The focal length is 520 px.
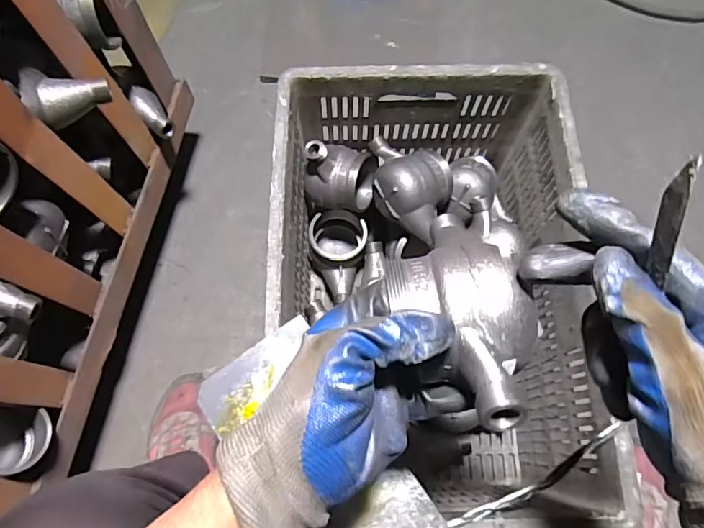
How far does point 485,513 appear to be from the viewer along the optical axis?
0.430 m

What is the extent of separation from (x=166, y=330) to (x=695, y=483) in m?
0.666

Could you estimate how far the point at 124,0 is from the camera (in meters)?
0.538

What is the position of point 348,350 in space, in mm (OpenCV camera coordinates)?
(-2, 41, 245)

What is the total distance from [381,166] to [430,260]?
0.366 m

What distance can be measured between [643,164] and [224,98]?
65.7 cm

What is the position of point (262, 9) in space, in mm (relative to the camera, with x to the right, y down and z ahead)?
(-157, -445, 907)

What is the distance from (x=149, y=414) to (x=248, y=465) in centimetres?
53.4

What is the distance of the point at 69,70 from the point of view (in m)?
0.478

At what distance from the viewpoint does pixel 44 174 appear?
0.478 meters

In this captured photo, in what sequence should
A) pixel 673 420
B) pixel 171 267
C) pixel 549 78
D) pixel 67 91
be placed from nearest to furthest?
pixel 673 420
pixel 67 91
pixel 549 78
pixel 171 267

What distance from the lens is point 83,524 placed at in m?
0.281

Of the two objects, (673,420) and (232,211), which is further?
(232,211)

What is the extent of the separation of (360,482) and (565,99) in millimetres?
471

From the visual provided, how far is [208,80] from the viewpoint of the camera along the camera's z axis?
85.0 cm

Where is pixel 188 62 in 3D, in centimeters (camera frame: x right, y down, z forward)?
(-27.0, -33.3, 85.7)

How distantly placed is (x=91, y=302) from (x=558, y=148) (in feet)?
1.794

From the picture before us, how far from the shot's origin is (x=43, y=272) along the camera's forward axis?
1.626 feet

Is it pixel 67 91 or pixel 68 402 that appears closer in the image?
pixel 67 91

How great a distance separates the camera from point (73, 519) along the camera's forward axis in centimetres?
28.4

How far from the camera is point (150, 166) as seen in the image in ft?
2.167

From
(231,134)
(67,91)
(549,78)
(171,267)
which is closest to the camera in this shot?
(67,91)

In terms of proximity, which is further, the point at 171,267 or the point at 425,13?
the point at 425,13
